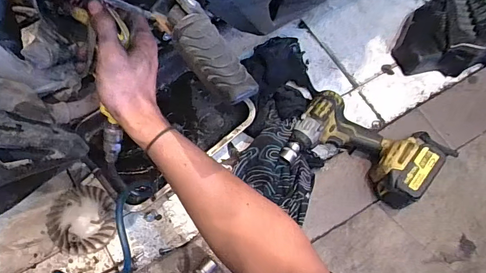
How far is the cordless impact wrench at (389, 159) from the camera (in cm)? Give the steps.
Edges: (296, 123), (432, 182)
Actual size across the line of sight ≈ 27.9 cm
Size in pixels = √((432 − 296)² + (182 − 123)²) = 148 px
Focal length ≈ 350 px
Distance from the camera = focal length × actual size ÷ size in pixels = 350 × 27.9 ÷ 148 = 66.0 cm
